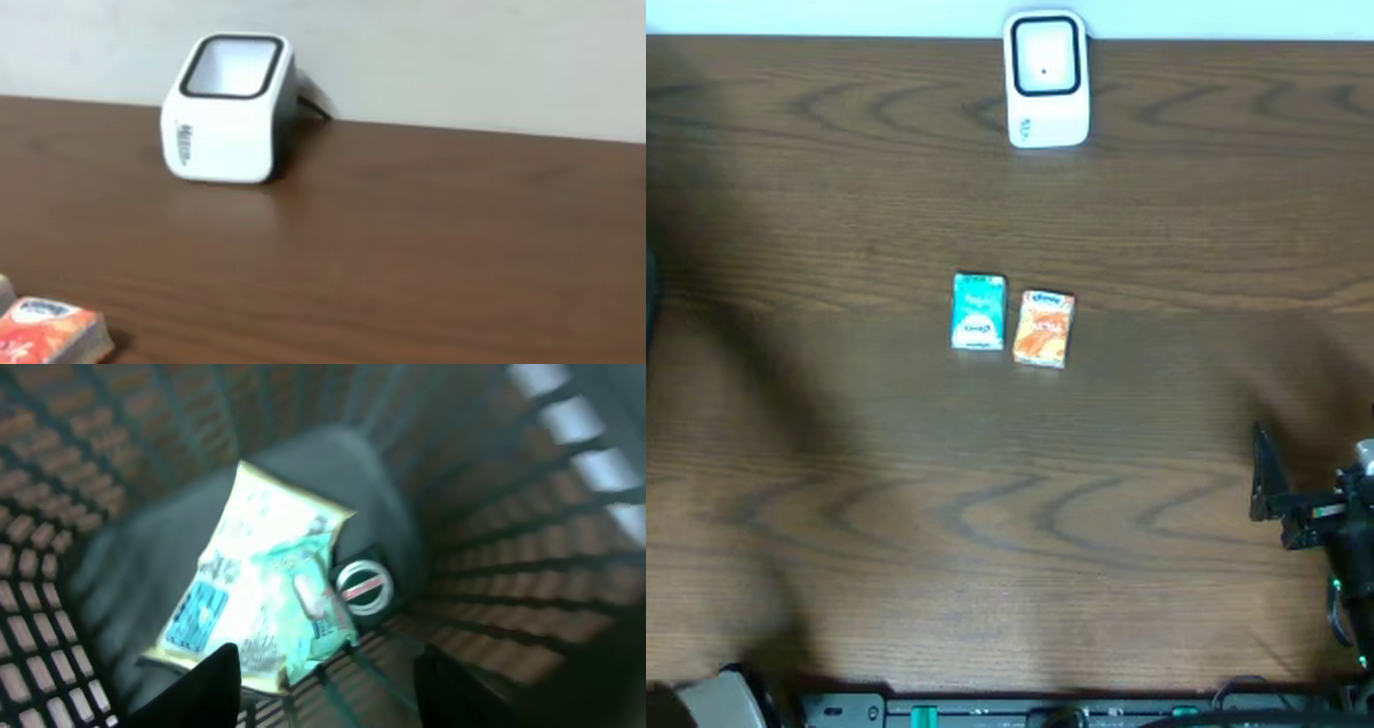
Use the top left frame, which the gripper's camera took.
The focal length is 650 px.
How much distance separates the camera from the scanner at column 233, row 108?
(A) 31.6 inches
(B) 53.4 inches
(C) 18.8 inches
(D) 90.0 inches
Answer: (C)
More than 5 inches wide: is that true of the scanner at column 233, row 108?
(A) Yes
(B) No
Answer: (B)
